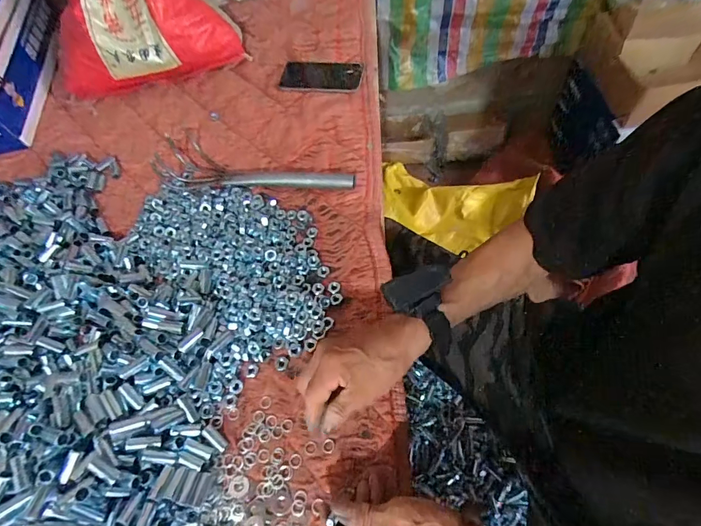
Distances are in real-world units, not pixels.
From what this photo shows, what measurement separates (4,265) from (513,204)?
105.5 centimetres

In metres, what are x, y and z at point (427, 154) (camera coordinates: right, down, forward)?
(0.234, -0.329, 1.190)

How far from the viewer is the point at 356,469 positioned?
1.387 ft

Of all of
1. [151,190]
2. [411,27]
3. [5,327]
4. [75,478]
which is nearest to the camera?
[75,478]

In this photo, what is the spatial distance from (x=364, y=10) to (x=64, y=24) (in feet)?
1.810

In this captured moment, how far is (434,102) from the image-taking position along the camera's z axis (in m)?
1.177

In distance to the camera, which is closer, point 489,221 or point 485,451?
point 485,451

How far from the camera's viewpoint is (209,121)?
0.686 metres

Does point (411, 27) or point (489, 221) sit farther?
point (489, 221)

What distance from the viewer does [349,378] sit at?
0.391 metres

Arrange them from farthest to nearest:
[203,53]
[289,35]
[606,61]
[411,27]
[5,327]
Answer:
[606,61] > [411,27] > [289,35] > [203,53] > [5,327]

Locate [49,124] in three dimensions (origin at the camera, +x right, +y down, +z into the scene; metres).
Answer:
(-0.532, -0.245, 0.692)

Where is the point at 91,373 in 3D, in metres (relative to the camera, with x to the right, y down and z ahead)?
(-0.292, 0.124, 0.443)

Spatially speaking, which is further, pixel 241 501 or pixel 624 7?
pixel 624 7

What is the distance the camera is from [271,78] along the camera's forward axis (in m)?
0.726

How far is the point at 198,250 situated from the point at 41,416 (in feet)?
0.824

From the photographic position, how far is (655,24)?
32.67 inches

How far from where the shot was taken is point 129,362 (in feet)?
1.472

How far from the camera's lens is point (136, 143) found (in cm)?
68.3

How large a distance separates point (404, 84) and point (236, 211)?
690 mm

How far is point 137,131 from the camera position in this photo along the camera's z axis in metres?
0.689

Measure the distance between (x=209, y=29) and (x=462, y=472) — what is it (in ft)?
3.072

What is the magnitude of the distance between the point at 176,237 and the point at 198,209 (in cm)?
5.2
